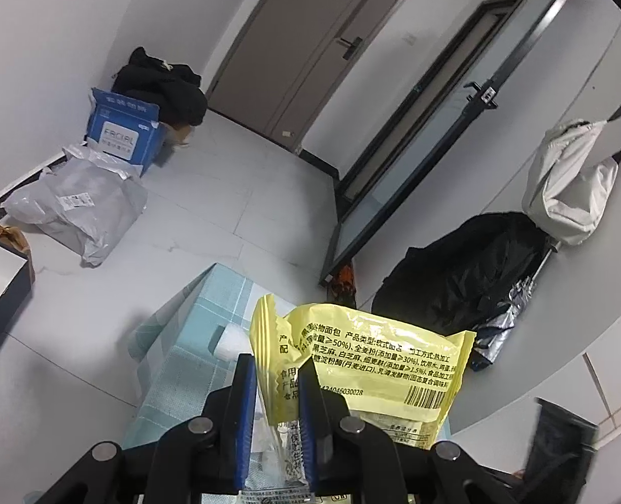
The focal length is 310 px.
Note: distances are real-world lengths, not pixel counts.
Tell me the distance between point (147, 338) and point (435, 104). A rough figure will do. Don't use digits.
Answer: One thousand six hundred ninety-eight millimetres.
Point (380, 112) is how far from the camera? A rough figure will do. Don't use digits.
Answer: Two thousand two hundred thirty-two millimetres.
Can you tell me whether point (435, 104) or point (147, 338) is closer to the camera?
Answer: Point (147, 338).
